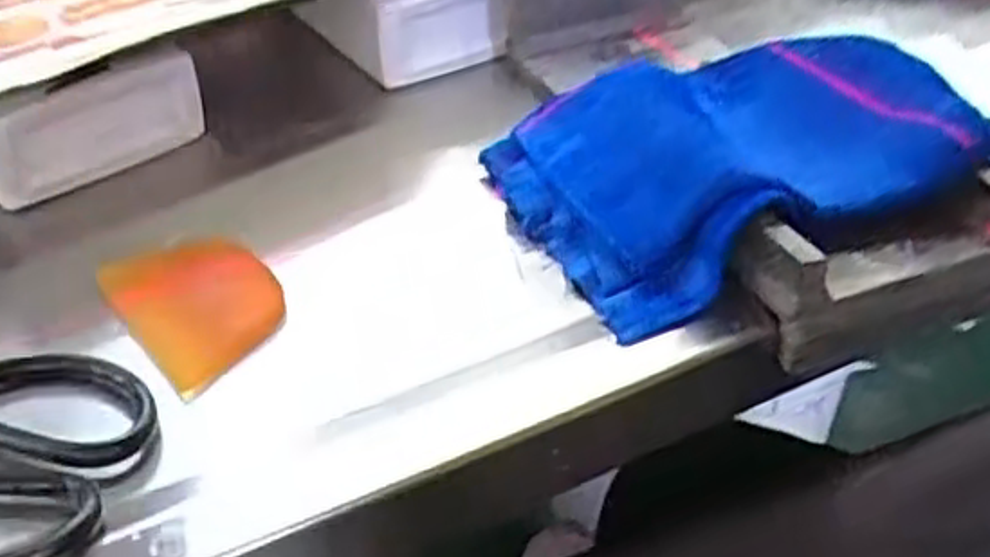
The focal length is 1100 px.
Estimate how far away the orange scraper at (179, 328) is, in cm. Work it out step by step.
Edges: (104, 265), (205, 390)
True size ≈ 6.6 cm
Size in the image = sqrt((205 - 104)^2 + (390 - 265)^2) = 161 px
Distance = focal length * true size / size in the image = 1100 * 6.6 / 161 = 45.1 cm
